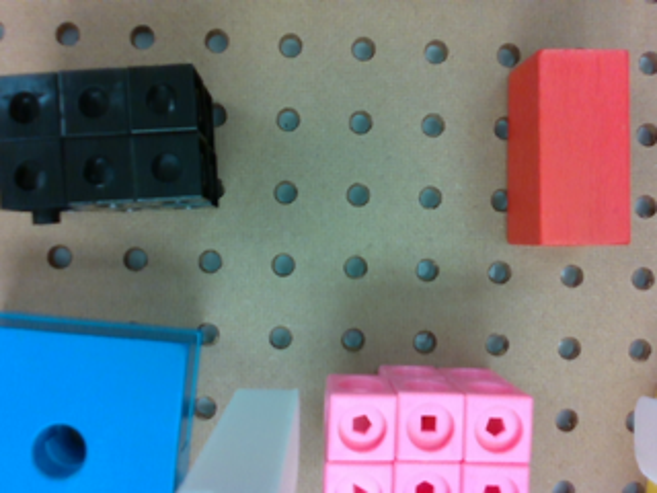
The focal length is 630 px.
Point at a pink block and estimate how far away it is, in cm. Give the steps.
Position in the image: (362, 401)
Endpoints: (360, 376), (360, 459)
Size in the image = 459 - 376 = 83 px
Real size: about 2.5 cm
Depth = focal length * real size / size in the image = 630 * 2.5 / 83 = 19.0 cm
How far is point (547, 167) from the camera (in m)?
0.19
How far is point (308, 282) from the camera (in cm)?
22.0
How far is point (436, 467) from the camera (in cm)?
18.1
